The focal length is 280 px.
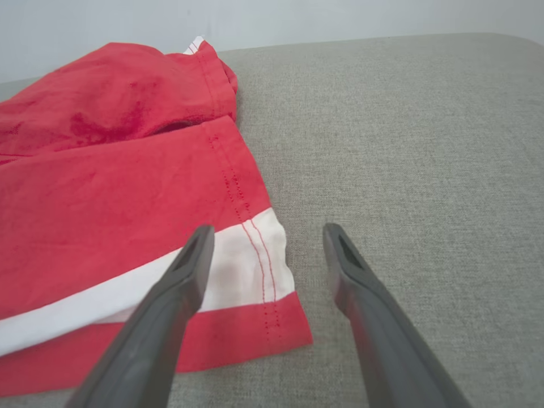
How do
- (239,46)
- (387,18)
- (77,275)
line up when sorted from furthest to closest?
(239,46)
(387,18)
(77,275)

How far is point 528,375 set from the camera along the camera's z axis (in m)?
0.096

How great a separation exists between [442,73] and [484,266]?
0.677ft

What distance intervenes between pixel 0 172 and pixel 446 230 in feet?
0.799

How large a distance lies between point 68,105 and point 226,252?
0.136 meters

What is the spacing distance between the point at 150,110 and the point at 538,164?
0.247m

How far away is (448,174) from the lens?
165 millimetres

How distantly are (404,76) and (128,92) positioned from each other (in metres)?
0.230

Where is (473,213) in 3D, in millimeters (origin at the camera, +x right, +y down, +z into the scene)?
(109, 5, 145)

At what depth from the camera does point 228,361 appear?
11.3cm

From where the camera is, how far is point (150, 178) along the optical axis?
159mm

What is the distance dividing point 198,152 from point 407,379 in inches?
5.91

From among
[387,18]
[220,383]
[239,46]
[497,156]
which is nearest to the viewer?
[220,383]

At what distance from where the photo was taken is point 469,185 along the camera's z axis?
158 millimetres

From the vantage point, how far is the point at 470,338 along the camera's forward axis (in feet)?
0.353

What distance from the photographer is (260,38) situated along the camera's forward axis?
0.539 m

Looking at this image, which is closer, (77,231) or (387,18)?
(77,231)

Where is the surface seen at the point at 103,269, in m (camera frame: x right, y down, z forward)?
(-0.083, 0.032, 0.135)

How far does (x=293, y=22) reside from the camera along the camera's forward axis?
51.7cm

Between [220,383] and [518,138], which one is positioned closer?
[220,383]

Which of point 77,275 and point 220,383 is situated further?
point 77,275

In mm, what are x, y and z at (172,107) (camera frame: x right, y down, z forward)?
(-64, -62, 186)

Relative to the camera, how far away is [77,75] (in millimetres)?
184
